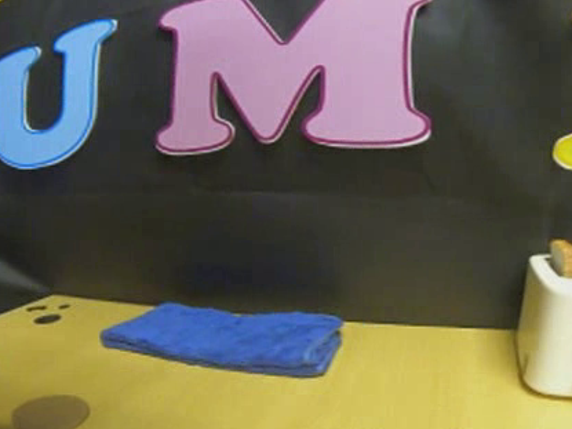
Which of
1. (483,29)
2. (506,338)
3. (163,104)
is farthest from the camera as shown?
(163,104)

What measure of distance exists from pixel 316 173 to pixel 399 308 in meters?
0.241

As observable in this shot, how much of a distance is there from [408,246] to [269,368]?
24.8 cm

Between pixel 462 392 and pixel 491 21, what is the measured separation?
1.617 feet

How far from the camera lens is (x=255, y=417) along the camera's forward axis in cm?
36.3

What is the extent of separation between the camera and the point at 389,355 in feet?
1.557

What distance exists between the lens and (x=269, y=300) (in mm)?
614

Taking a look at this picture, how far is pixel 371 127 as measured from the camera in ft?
1.608

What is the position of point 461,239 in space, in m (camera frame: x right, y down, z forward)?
(0.220, 0.032, 0.496)

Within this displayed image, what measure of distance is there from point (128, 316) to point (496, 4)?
752 millimetres

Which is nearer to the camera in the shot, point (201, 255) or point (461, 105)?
point (461, 105)

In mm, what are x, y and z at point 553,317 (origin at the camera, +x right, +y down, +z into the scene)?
(245, 102, 317)

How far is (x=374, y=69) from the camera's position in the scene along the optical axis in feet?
1.534

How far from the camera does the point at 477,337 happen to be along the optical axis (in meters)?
0.499

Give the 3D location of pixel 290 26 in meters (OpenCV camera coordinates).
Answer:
(-0.017, -0.278, 0.480)

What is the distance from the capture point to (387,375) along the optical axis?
42.5 centimetres

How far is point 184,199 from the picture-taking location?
1.989 feet

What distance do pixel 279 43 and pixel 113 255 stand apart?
0.472 meters

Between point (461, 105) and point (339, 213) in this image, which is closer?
point (461, 105)

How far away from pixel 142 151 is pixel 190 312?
29.8 centimetres

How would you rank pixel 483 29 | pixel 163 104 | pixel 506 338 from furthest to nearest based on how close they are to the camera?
pixel 163 104
pixel 506 338
pixel 483 29

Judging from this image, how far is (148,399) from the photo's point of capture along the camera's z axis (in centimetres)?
40.3

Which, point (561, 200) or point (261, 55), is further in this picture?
point (261, 55)
